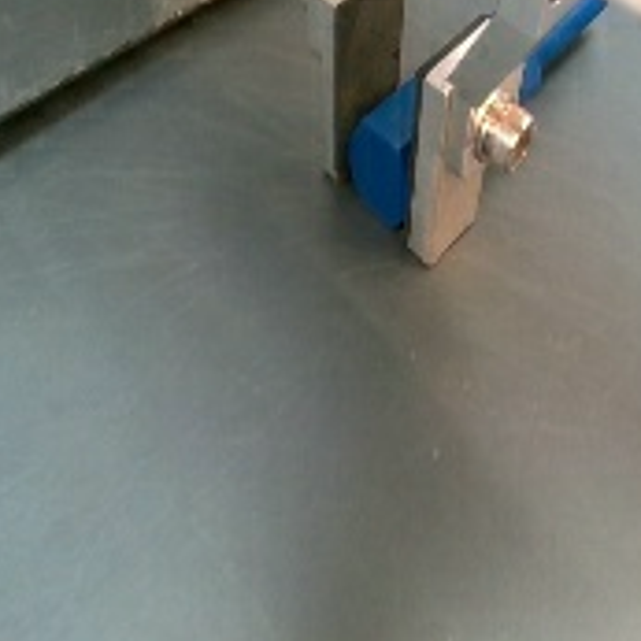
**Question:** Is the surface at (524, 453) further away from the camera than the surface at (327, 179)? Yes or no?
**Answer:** No

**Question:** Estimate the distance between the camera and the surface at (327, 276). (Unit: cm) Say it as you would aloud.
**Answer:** Fourteen centimetres

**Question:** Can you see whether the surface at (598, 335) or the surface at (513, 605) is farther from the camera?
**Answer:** The surface at (598, 335)

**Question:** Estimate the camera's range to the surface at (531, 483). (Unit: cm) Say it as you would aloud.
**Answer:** Eleven centimetres

